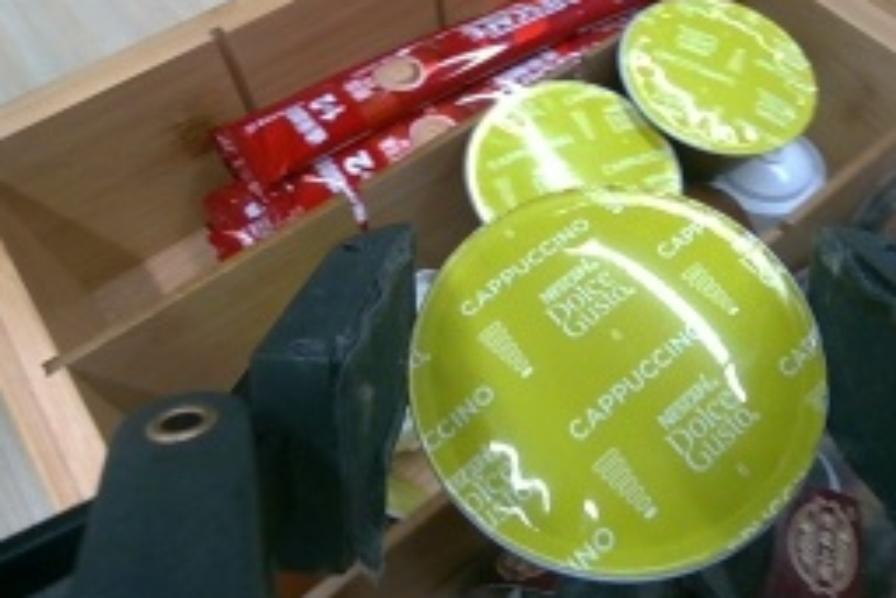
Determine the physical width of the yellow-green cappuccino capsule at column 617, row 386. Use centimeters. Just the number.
4.8
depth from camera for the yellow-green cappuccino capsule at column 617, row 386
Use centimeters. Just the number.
8.5
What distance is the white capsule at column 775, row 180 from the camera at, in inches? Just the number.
8.7
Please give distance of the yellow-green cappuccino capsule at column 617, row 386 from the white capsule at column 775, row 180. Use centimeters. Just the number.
15.1
